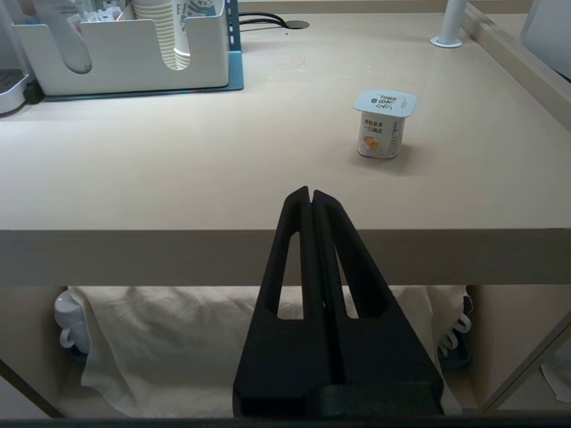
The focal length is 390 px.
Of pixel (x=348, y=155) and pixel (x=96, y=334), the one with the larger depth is pixel (x=96, y=334).
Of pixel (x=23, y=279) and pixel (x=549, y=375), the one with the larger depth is pixel (x=549, y=375).
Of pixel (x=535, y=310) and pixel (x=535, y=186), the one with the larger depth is pixel (x=535, y=310).
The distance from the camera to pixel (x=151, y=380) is seventy-four centimetres.
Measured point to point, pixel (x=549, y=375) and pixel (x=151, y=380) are seventy-eight centimetres apart.
